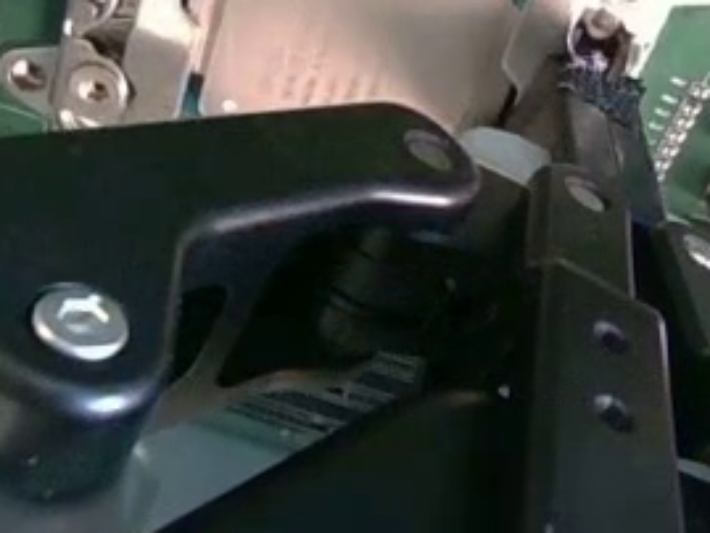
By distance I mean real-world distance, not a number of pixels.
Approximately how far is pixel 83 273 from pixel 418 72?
0.284 feet

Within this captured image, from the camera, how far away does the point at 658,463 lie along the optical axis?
0.261 feet

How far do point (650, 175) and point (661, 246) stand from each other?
0.017 meters

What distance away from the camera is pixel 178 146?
0.315 ft

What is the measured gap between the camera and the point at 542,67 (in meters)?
0.154

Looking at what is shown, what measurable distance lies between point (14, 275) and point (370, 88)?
8.9cm

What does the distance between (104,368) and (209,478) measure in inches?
5.37

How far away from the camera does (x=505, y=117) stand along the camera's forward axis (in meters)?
0.159

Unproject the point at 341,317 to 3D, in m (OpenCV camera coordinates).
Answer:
(-0.001, 0.005, 0.109)

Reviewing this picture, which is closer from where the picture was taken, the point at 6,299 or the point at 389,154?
the point at 6,299

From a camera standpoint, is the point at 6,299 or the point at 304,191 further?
the point at 304,191

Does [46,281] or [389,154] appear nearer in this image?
[46,281]

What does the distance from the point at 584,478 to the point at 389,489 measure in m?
0.014

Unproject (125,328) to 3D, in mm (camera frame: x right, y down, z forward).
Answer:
(-16, 4, 76)

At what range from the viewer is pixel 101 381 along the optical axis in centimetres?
7.2

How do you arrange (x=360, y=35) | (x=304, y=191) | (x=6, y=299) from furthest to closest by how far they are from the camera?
(x=360, y=35) > (x=304, y=191) > (x=6, y=299)

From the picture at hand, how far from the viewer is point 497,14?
148mm

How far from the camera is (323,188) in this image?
0.327 feet

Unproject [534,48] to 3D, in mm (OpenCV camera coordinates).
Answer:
(27, -33, 153)

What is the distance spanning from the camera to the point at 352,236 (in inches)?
4.19

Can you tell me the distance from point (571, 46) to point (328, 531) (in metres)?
0.100

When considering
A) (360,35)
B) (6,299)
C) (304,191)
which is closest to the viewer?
(6,299)

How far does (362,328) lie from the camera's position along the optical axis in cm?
11.0
